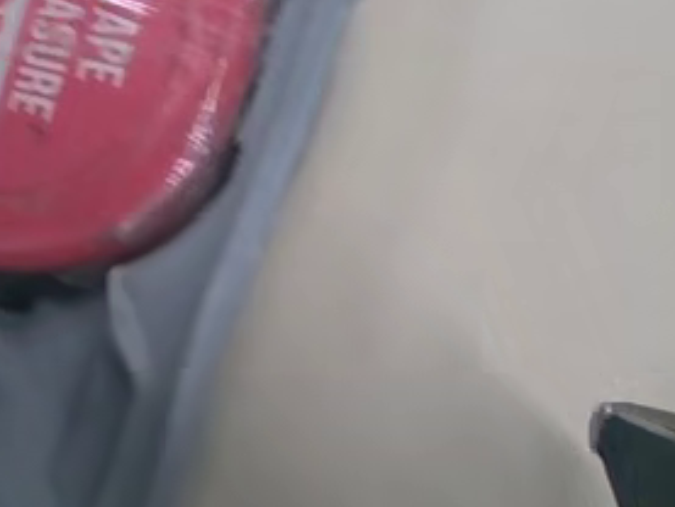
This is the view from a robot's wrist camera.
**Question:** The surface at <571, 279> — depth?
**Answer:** ~12.6 cm.

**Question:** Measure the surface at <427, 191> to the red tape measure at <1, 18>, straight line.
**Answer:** ~5.7 cm.

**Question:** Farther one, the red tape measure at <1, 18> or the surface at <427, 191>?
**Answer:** The surface at <427, 191>.

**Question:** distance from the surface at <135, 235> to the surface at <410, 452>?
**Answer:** ~4.4 cm.

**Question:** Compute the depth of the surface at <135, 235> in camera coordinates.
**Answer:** ~10.4 cm.

